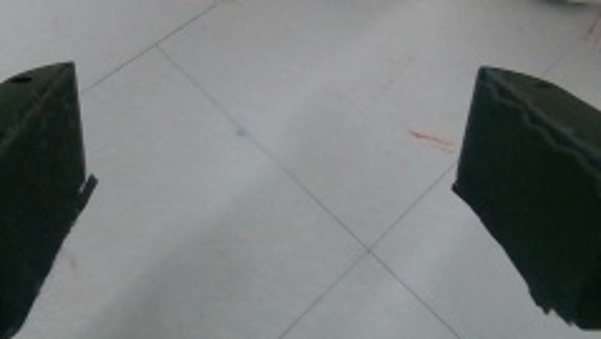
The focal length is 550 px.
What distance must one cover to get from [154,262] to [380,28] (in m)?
0.11

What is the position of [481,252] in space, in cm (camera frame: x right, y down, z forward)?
(4.9, 2.3, 15.9)

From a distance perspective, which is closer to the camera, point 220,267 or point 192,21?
point 220,267

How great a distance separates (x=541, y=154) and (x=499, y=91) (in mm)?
15

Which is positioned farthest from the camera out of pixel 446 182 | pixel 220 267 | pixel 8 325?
pixel 446 182

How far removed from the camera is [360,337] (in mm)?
143

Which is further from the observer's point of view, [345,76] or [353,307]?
[345,76]

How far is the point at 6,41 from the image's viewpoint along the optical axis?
0.17m

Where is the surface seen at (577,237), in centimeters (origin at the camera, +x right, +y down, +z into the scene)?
(3.9, 0.9, 8.2)

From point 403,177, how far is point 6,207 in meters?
0.12

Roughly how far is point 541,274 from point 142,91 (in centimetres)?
12.1

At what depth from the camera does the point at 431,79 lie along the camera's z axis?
18.3 cm

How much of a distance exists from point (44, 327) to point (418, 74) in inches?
5.32

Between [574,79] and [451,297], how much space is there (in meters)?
0.09

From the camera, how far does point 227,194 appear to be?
0.15 metres

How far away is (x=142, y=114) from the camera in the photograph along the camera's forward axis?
161 mm

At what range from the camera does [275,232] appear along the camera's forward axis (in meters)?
0.15

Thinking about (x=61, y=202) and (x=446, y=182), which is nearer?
(x=61, y=202)

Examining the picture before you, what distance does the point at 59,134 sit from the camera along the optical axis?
0.305 feet

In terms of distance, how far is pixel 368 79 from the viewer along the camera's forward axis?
18.0 cm

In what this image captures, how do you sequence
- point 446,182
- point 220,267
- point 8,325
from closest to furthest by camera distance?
point 8,325 < point 220,267 < point 446,182

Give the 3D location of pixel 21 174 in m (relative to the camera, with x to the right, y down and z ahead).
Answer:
(-0.042, 0.001, 0.078)

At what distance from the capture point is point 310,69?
178 millimetres
